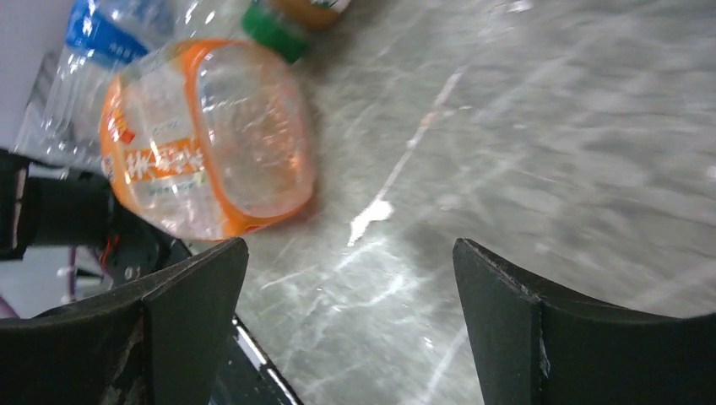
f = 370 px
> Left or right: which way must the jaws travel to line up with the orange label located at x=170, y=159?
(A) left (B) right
(A) left
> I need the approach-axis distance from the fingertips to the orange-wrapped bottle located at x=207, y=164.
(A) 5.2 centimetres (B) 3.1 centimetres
(A) 5.2 centimetres
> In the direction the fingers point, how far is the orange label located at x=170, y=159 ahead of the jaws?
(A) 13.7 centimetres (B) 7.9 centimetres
(B) 7.9 centimetres
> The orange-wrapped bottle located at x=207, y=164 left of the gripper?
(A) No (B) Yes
(B) Yes
